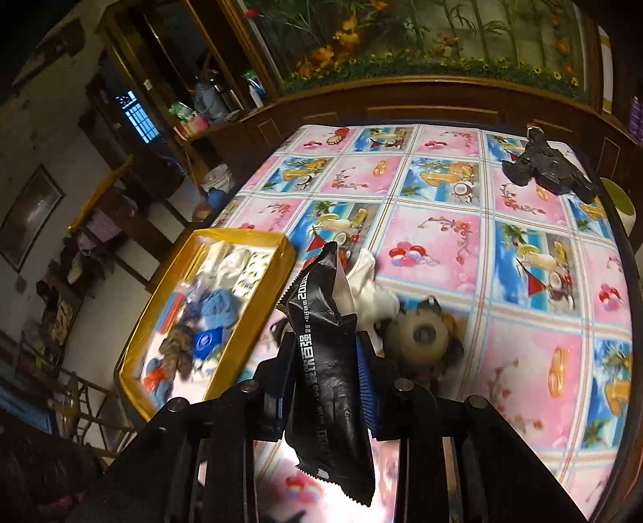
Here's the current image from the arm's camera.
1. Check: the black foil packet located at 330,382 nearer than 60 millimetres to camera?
no
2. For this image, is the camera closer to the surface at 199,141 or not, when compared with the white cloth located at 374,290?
no
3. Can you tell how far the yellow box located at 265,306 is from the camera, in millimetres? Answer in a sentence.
From the lens, the yellow box located at 265,306 is about 297 millimetres away.
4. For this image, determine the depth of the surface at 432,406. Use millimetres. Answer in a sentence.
The z-distance from the camera to the surface at 432,406 is 65 millimetres.
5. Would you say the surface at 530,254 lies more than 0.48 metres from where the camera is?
no
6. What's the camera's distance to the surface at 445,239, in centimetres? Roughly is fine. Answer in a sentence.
The range from the camera to the surface at 445,239 is 28 centimetres.
